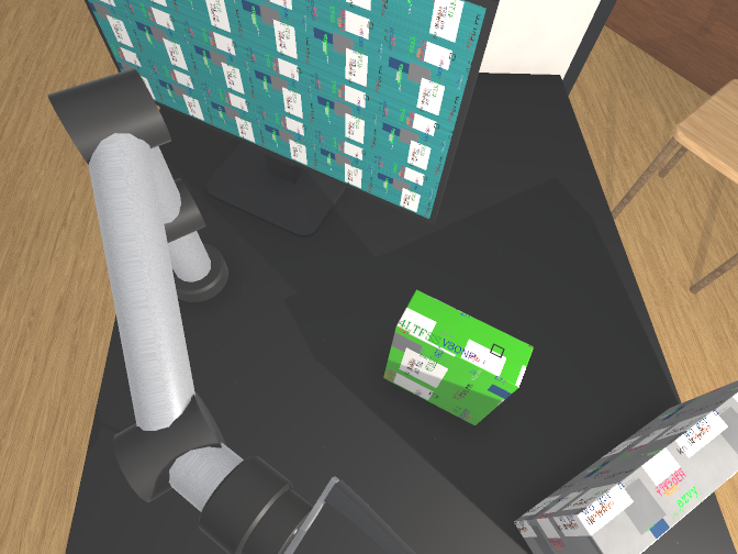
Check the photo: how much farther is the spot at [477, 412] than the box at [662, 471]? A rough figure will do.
by 16 cm

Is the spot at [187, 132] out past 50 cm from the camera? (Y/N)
Y.

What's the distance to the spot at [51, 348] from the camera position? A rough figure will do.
144 cm, roughly.

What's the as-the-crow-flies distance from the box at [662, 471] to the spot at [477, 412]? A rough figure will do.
roughly 22 cm

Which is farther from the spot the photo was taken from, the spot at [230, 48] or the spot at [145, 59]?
Looks like the spot at [145, 59].

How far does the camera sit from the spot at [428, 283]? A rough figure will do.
The depth is 79 cm.

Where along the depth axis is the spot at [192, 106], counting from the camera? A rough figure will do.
Looks like 80 cm.

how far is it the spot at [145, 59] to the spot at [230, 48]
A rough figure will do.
~19 cm

